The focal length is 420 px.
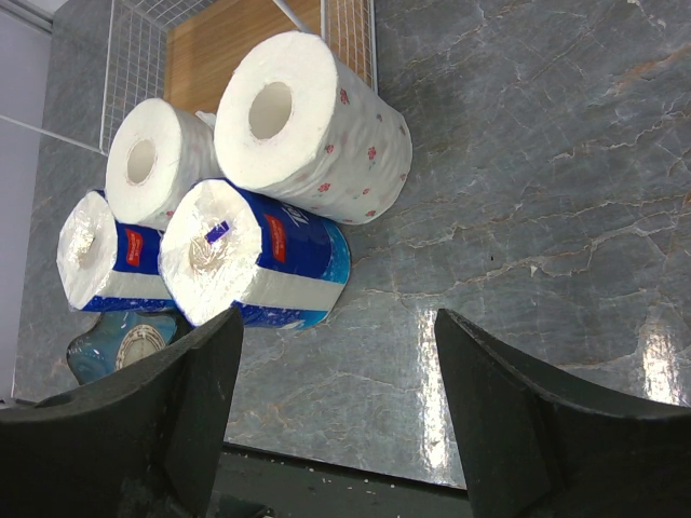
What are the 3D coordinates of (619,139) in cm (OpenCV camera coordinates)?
(17.8, -7.8, 26.9)

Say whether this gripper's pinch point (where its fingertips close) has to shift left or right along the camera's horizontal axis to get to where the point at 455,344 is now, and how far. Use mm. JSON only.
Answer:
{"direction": "right", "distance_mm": 35}

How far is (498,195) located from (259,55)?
196 millimetres

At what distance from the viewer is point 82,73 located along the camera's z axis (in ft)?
2.27

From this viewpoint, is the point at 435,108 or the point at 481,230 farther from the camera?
the point at 435,108

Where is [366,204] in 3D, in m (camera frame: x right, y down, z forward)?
(0.018, -0.043, 0.330)

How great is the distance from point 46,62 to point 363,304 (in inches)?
34.84

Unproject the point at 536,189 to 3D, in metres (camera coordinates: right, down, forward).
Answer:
(0.134, -0.049, 0.292)

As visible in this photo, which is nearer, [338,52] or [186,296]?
[186,296]

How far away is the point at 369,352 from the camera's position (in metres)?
0.34

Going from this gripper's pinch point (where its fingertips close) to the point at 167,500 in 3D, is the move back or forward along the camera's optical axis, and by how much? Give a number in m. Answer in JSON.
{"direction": "back", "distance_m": 0.063}

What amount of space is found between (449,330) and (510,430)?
0.157 ft

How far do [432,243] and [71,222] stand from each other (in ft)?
1.13

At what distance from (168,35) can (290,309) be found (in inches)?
17.35

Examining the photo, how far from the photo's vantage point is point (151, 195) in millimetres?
336

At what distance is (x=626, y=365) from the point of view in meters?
0.25

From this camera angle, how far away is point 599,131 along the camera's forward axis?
276mm

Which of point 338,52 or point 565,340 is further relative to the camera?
point 338,52

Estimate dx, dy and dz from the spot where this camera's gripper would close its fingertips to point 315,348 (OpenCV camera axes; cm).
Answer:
(-2.3, 5.7, 22.4)

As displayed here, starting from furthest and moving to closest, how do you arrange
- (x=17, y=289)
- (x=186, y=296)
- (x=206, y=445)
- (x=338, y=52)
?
(x=17, y=289) → (x=338, y=52) → (x=186, y=296) → (x=206, y=445)

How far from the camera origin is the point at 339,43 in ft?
1.26

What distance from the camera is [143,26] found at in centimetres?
59.8

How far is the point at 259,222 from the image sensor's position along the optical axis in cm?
27.7

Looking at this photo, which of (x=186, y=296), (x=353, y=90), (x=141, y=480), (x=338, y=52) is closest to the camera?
(x=141, y=480)

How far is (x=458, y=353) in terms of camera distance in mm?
121

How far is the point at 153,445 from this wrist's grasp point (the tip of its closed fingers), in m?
0.08

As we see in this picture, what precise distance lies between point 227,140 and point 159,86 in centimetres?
31.5
